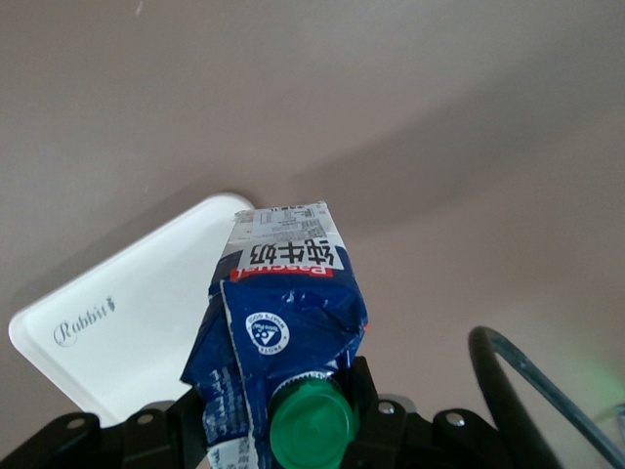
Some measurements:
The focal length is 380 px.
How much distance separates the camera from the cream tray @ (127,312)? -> Its depth is about 426 millimeters.
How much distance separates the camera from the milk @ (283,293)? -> Its depth is about 129 millimeters.
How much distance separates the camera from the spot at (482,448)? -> Its depth is about 94 millimeters.
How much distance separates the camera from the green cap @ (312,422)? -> Its depth is about 117 millimeters.
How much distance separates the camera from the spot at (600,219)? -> Its depth is about 438 millimeters.
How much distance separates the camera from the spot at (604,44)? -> Its depth is about 369 millimeters.
